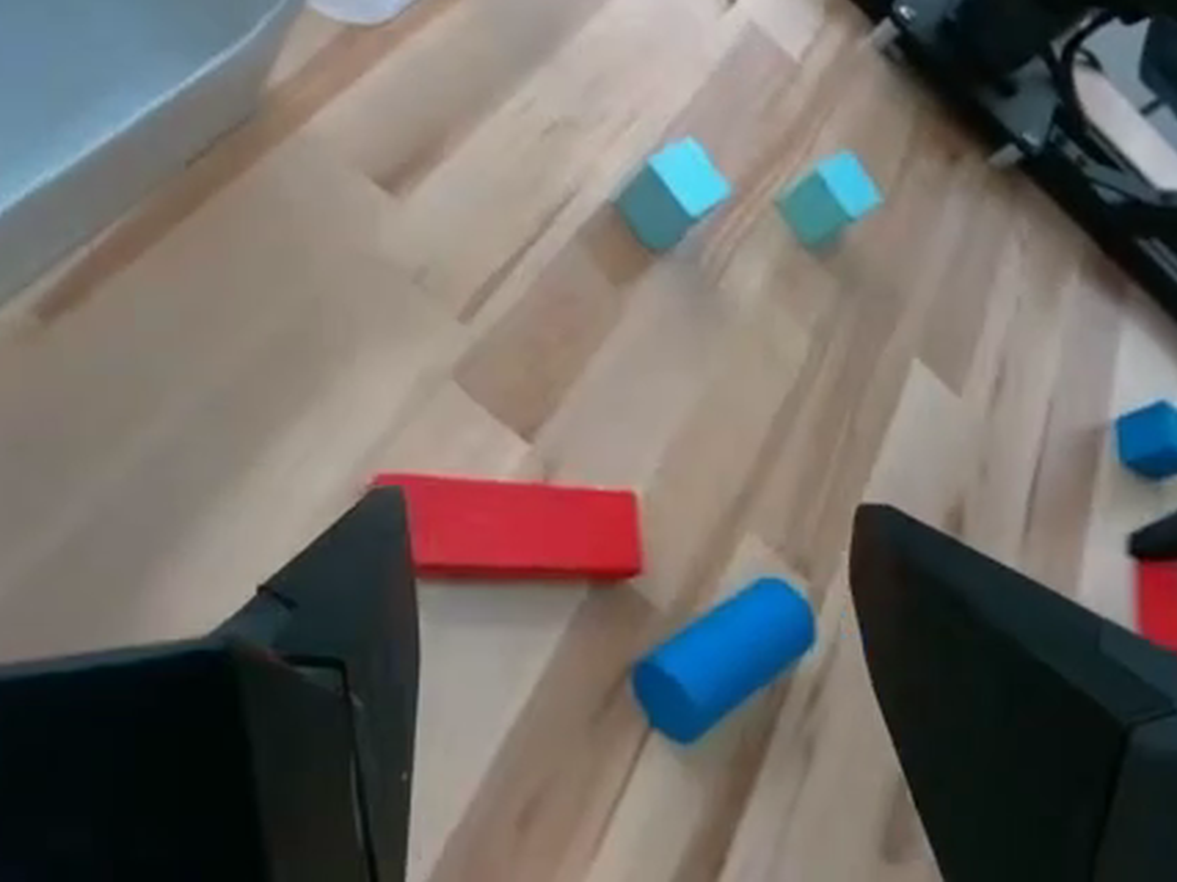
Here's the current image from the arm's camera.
Input: If every pixel's y is replaced by the image height minus y, which side of the blue block located at (679, 188) does the red block located at (494, 527) land on, left or right?
Output: left
Input: From which side should air be blown at the teal cube located at (831, 197) to move it away from the photo's middle, right or left?
Output: left
Input: With fake shallow focus locked on the nearest part of the scene, which of the red block located at (494, 527) or the teal cube located at (831, 197) would look crisper?
Output: the red block
Input: If a detector's box slid from the red block located at (494, 527) onto the teal cube located at (831, 197) by mistake, did it slide right or left?
Output: right
